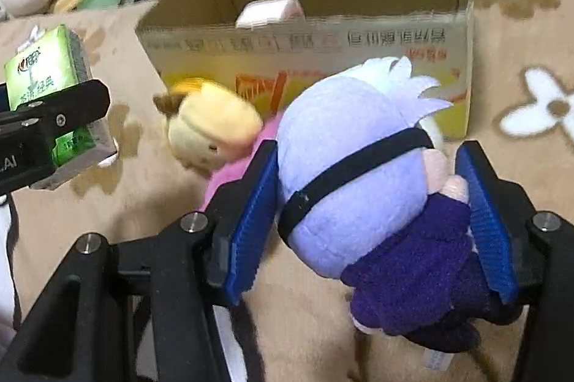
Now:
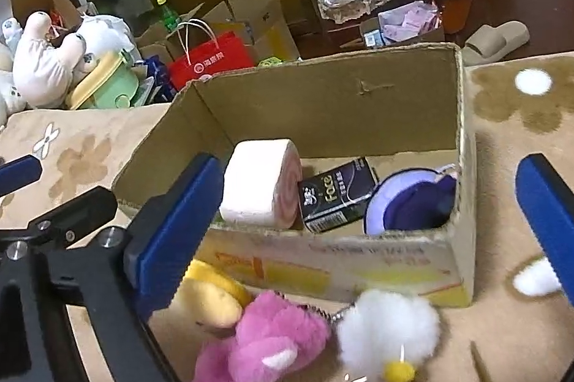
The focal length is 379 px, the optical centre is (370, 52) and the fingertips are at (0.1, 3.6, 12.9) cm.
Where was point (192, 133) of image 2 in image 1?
out of view
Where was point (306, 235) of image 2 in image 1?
[331, 28]
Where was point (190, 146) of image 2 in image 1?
[206, 6]
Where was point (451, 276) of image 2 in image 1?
[459, 81]
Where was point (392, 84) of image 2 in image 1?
out of view
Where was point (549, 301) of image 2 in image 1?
[531, 142]
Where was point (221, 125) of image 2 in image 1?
out of view
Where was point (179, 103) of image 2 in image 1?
out of view
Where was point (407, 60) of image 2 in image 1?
out of view
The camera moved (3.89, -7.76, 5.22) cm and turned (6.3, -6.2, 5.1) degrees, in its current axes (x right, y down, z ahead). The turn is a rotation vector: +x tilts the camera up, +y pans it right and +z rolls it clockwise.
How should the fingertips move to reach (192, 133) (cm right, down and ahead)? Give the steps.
Match in image 1: out of view, so can't triangulate
Estimated depth ≈ 31.2 cm
Right of the camera ≈ -16.1 cm
Down from the camera ≈ 7.4 cm
Offset = (right, down, depth) − fingertips = (-16.1, 7.4, 31.2) − (0.1, 3.6, 12.9) = (-16.2, 3.8, 18.3) cm
Between the fingers? no
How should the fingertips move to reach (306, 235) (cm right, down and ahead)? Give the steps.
Match in image 1: (331, 28)
Lens distortion: too large to triangulate
Estimated depth ≈ 15.8 cm
Right of the camera ≈ -2.9 cm
Down from the camera ≈ 8.4 cm
Offset = (right, down, depth) − fingertips = (-2.9, 8.4, 15.8) − (0.1, 3.6, 12.9) = (-3.0, 4.8, 2.9) cm
Between the fingers? no
